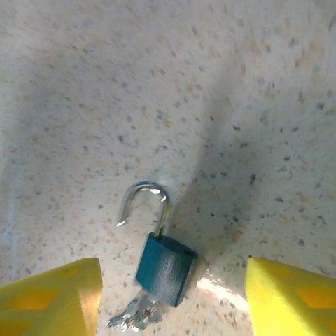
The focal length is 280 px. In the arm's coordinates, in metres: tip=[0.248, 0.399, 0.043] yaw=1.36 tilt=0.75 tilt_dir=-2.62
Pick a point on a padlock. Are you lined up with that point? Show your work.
Padlock: at (166, 269)
Spot straight below the gripper: (210, 254)
Error right in the picture ≈ -0.016 m
Error up in the picture ≈ -0.006 m
Picture right, in the arm's axes = (cos(yaw), sin(yaw)) = (cos(1.36), sin(1.36)) = (0.209, 0.978)
Picture up, in the arm's axes = (-sin(yaw), cos(yaw)) = (-0.978, 0.209)
Move = error right * picture right + error up * picture up = -0.016 * (0.209, 0.978) + (-0.006) * (-0.978, 0.209) = (0.003, -0.017) m
New position = tip + move = (0.248, 0.399) + (0.003, -0.017) = (0.251, 0.382) m
Length of the move = sqrt(0.003^2 + (-0.017)^2) = 0.017 m
Lined up (within 0.02 m)? 0.017 < 0.02, so yes
